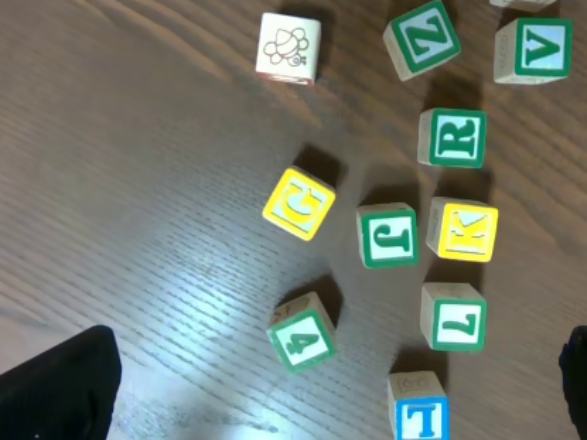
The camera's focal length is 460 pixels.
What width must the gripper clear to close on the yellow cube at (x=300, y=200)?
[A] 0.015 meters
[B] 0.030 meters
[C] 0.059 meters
[B] 0.030 meters
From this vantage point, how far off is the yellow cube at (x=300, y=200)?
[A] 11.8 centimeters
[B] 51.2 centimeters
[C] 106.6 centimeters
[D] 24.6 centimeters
[D] 24.6 centimeters
